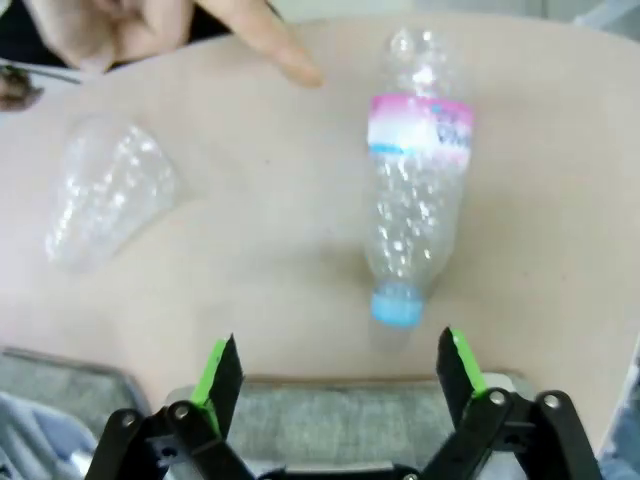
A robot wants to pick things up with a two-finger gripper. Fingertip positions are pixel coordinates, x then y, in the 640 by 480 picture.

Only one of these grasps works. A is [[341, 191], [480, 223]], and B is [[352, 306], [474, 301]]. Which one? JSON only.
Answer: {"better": "A", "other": "off_balance"}

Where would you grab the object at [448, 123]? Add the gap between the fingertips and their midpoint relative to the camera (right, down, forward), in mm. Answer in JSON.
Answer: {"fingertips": [[351, 203], [471, 217]], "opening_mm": 74, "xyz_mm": [57, -23, 216]}

